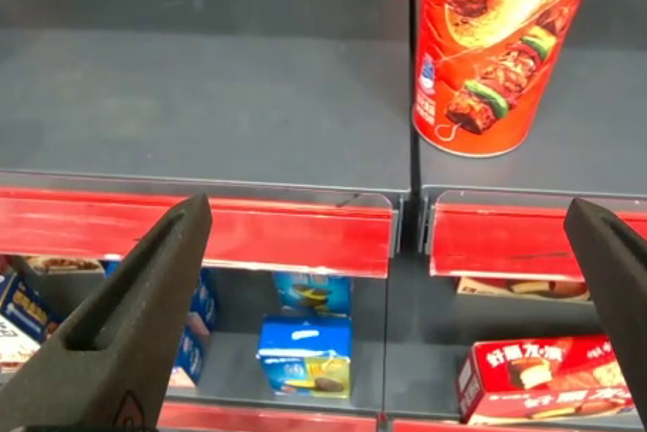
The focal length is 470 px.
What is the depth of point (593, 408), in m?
0.469
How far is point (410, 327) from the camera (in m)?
0.547
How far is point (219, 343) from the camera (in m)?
0.534
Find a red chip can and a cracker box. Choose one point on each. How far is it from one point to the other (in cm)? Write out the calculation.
Red chip can: pixel (497, 13), depth ≈ 18.8 cm
Cracker box: pixel (541, 377), depth ≈ 43.5 cm
Offset across the image ≈ 25.6 cm
Depth offset = 43.5 − 18.8 = 24.7 cm
Total distance = √(offset across the image² + depth offset²) = √(25.6² + 24.7²) = 35.6 cm
